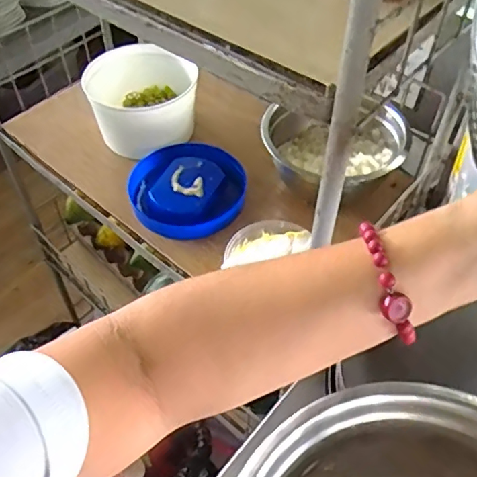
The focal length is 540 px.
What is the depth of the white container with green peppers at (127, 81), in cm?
81.5
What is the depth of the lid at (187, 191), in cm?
76.7
